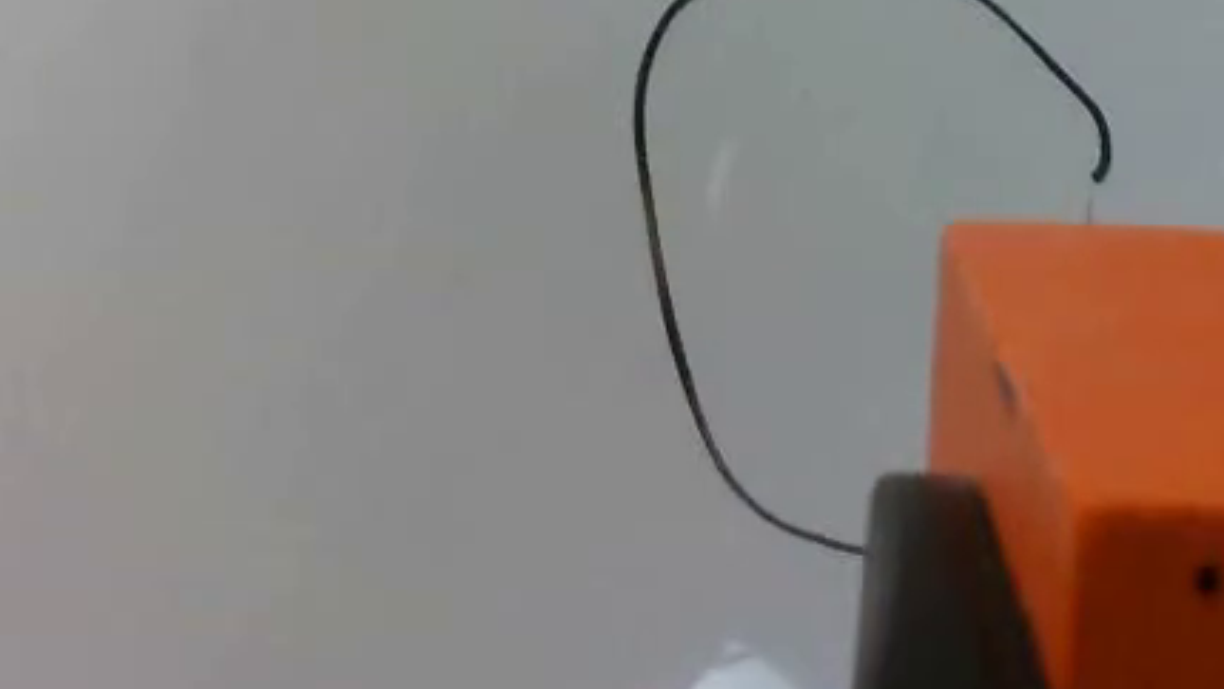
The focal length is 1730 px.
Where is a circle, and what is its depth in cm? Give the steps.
Location: (849, 234)
Endpoints: (703, 389), (957, 4)
Size in pixels = √((957 − 703)² + (389 − 4)²) = 461 px
Real size ≈ 8.7 cm
Depth = focal length × real size / size in pixels = 1730 × 8.7 / 461 = 32.6 cm
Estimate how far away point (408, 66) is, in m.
0.310
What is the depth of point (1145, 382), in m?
0.105
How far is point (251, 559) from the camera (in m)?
0.289
